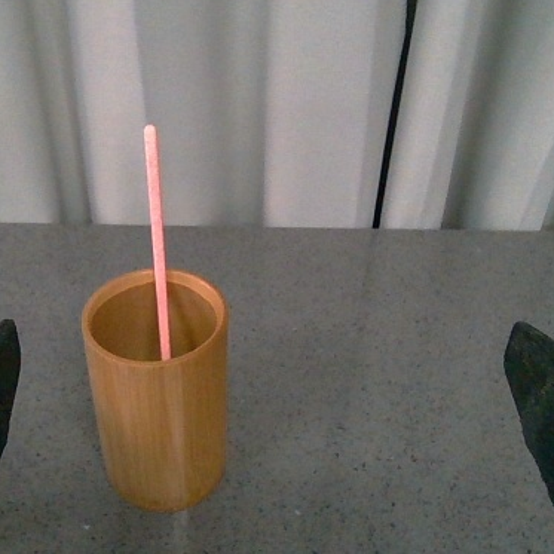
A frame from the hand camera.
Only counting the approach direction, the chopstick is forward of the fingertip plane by 22.0 cm.
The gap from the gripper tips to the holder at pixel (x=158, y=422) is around 23.9 cm.
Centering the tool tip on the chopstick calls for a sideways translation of 3.7 cm to the left.
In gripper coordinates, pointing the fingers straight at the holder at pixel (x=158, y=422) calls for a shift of 3.2 cm to the left and 19.1 cm down.
